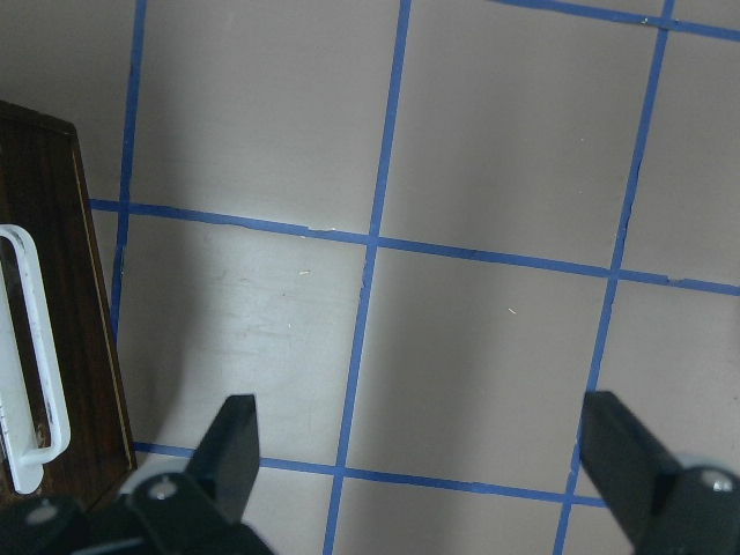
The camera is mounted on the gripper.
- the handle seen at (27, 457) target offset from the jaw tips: 25 centimeters to the left, then 12 centimeters down, then 18 centimeters forward
